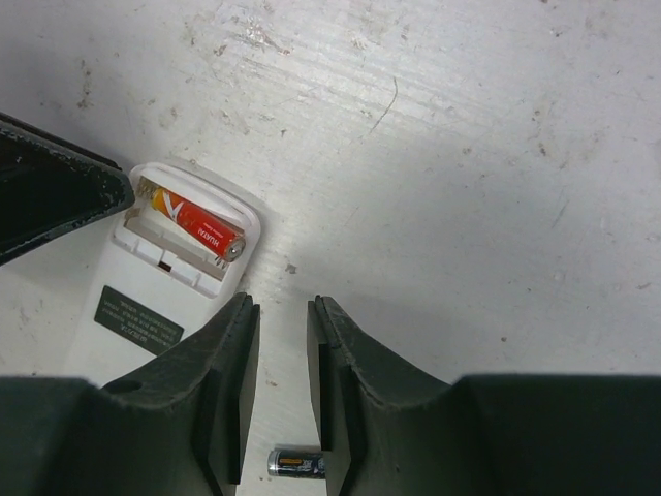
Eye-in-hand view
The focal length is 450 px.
Tearing strips off a print of this image starting at its top, which of the reddish battery near [219, 237] or the dark battery near [292, 464] is torn away first? the reddish battery
If a horizontal line sweeps up the photo from its bottom edge, which would it touch first, the dark battery near [292, 464] or the reddish battery near [219, 237]? the dark battery
